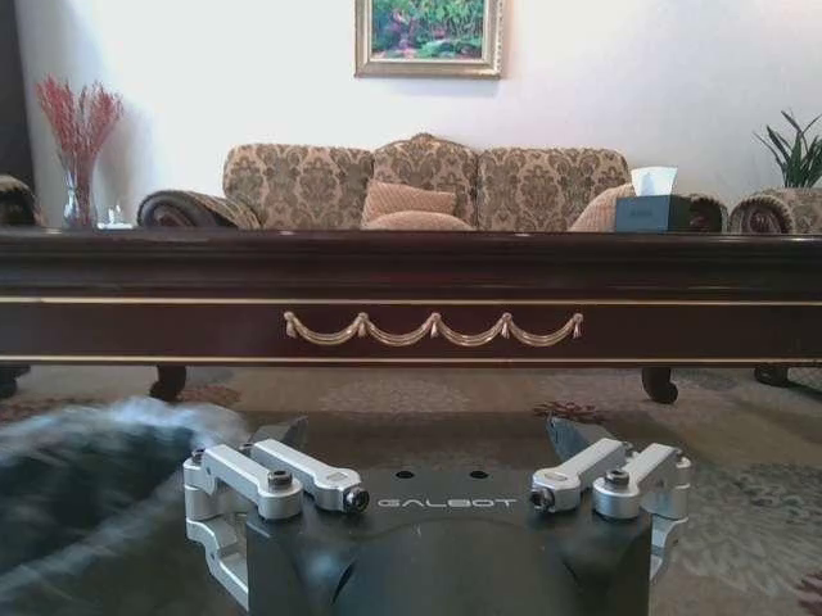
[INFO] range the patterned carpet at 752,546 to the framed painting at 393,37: 2755 mm
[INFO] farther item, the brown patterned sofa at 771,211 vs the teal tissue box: the brown patterned sofa
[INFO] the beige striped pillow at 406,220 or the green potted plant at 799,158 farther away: the green potted plant
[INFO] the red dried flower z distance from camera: 2663 mm
